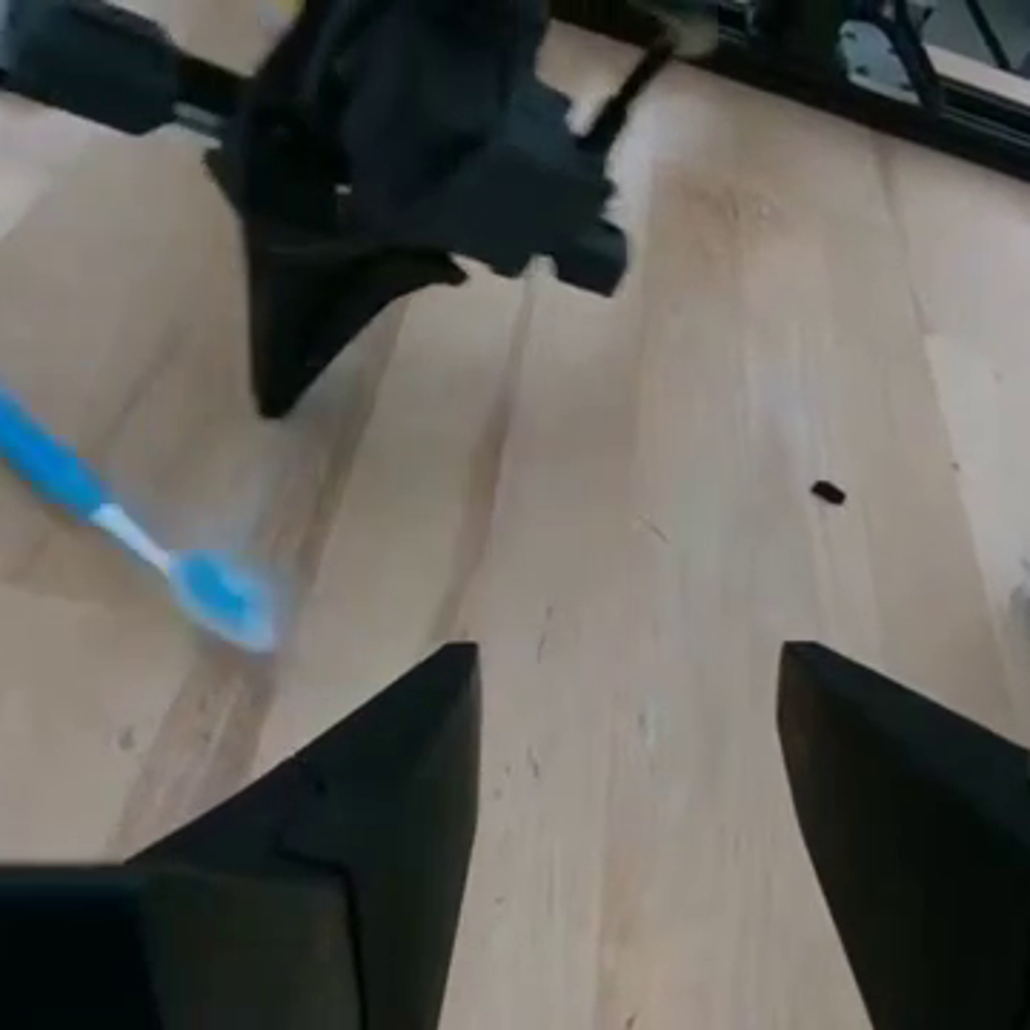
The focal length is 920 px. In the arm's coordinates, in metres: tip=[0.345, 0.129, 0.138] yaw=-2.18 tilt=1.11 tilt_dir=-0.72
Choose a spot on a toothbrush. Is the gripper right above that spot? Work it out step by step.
Toothbrush: pixel (221, 590)
Going straight down, the gripper lands at: (454, 1001)
Gap right in the image ≈ -0.074 m
Gap up in the image ≈ 0.099 m
Image right, in the arm's axes = (cos(yaw), sin(yaw)) = (cos(-2.18), sin(-2.18)) = (-0.572, -0.820)
Image up, in the arm's axes = (-sin(yaw), cos(yaw)) = (0.820, -0.572)
Move = gap right × image right + gap up × image up = -0.074 × (-0.572, -0.820) + 0.099 × (0.820, -0.572) = (0.124, 0.004) m
New position = tip + move = (0.345, 0.129) + (0.124, 0.004) = (0.469, 0.133) m
Distance to move = √(0.124² + 0.004²) = 0.124 m
Lined up (within 0.02 m)? 0.124 ≥ 0.02, so no
